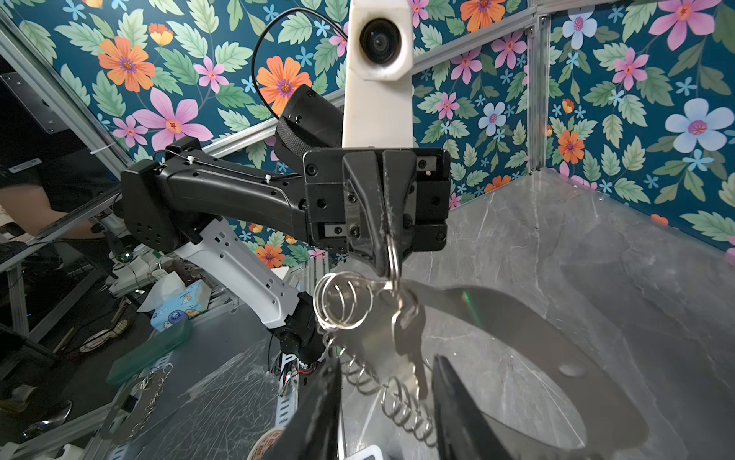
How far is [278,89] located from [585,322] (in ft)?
2.467

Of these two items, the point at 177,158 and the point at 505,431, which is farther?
the point at 505,431

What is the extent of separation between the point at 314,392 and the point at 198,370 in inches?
29.80

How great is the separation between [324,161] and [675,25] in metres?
0.632

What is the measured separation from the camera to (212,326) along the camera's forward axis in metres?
0.723

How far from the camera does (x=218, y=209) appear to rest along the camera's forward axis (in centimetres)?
30.8

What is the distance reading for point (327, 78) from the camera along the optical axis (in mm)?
607

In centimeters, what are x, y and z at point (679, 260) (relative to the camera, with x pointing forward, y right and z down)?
(46.2, 52.8, 6.5)

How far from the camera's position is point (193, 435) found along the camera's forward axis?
50.3 cm

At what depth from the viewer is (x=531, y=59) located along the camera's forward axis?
683 millimetres

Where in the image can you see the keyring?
(517, 318)

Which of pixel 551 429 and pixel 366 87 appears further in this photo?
pixel 551 429

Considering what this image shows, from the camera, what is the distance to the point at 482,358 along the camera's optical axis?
1.464 ft

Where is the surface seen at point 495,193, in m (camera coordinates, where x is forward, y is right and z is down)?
(0.771, 0.330, -0.078)

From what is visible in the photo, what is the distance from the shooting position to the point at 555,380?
1.282 ft

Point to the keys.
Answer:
[410, 338]

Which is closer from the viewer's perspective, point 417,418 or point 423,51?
point 417,418

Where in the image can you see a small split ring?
[393, 248]

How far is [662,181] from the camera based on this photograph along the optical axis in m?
0.520

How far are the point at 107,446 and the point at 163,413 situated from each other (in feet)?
0.362
